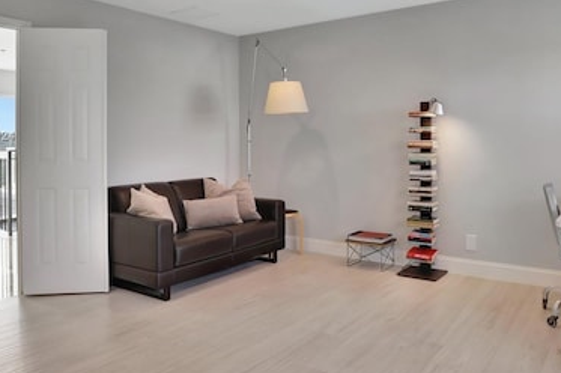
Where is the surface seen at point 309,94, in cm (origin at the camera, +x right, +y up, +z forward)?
(33, 106, 545)

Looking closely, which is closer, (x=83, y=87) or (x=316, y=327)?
(x=316, y=327)

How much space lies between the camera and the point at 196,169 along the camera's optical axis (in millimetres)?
5553

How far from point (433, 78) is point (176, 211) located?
2.84 m

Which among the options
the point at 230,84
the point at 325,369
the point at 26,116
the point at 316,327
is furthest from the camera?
the point at 230,84

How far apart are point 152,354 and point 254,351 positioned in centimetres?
60

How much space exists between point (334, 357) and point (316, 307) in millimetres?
832

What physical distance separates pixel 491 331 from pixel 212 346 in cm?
181

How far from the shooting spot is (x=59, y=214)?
416cm

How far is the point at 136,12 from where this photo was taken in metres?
4.78

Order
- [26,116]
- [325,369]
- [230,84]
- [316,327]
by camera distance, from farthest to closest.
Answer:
[230,84] → [26,116] → [316,327] → [325,369]

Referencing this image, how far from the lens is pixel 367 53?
496cm

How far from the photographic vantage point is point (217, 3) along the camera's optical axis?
449 cm

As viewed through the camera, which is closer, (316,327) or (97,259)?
(316,327)

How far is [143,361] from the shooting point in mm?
2930

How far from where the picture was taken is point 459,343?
308 centimetres

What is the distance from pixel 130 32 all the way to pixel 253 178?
7.32 feet

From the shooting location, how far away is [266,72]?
577 cm

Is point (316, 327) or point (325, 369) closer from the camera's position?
point (325, 369)

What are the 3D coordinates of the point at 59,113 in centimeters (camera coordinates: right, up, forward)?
(-183, 62, 408)

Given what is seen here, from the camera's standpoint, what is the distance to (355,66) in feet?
16.6

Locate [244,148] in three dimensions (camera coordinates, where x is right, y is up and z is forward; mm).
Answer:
(-442, 492, 6054)

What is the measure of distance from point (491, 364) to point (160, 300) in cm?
247
